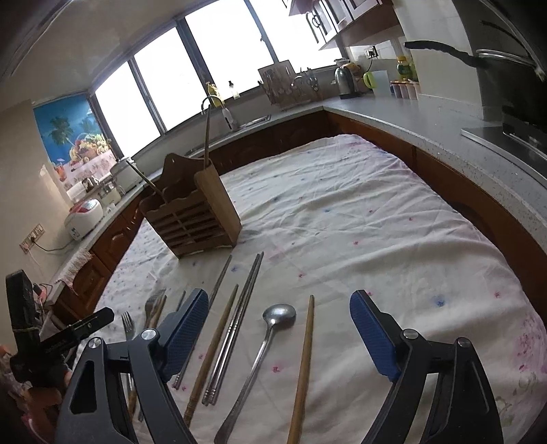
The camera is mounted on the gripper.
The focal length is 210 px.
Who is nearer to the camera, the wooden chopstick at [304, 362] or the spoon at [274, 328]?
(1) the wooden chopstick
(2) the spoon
1
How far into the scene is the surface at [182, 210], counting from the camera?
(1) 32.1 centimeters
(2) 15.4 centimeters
1
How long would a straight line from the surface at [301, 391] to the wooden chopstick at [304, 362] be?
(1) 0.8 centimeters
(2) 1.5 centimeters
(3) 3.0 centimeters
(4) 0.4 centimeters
3
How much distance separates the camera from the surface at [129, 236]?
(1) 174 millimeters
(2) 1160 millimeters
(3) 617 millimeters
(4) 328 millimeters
2
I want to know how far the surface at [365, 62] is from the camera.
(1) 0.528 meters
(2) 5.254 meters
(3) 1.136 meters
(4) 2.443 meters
3
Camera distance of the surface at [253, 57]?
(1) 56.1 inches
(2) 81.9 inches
1
